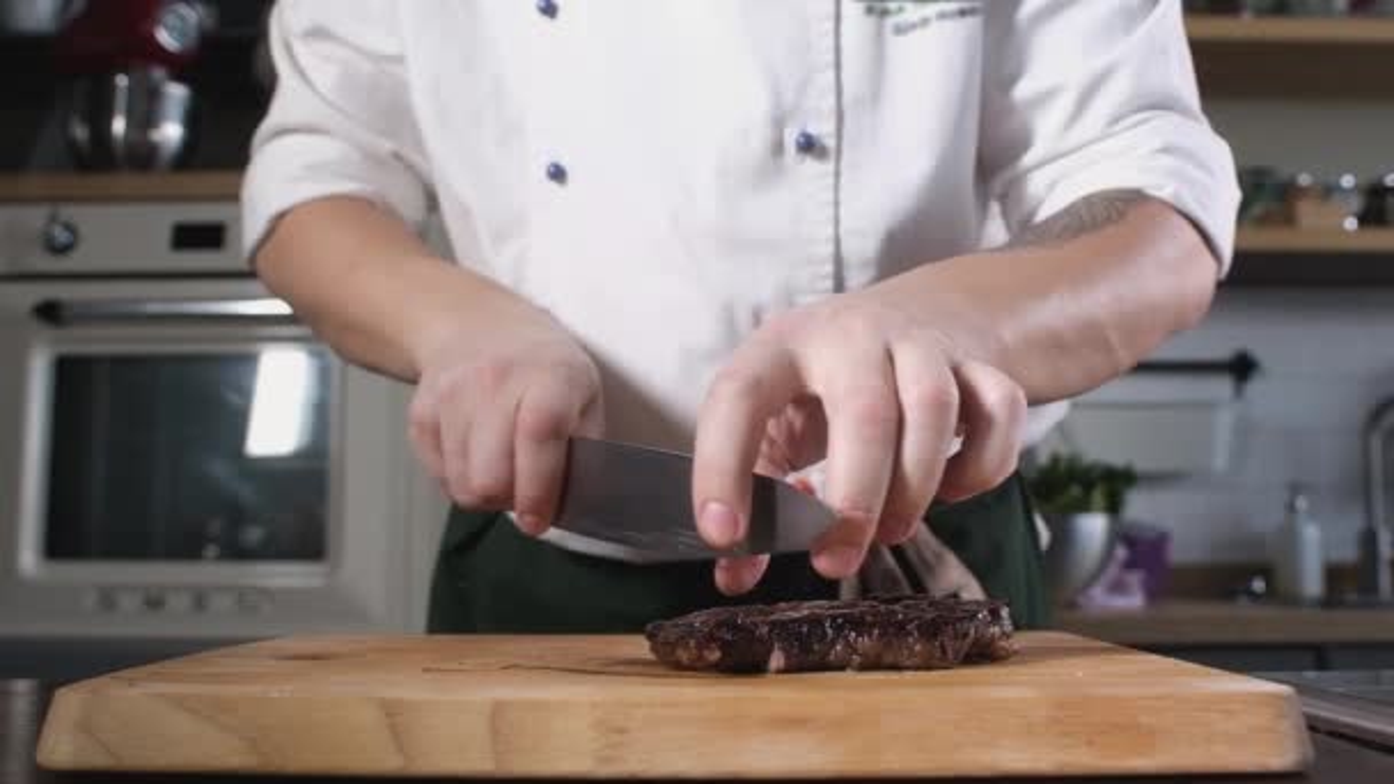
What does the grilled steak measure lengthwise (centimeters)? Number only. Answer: 15.6
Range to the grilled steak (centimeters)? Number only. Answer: 103.7
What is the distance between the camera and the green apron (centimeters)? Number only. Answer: 128.3
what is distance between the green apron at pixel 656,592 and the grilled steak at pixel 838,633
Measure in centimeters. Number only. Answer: 25.9
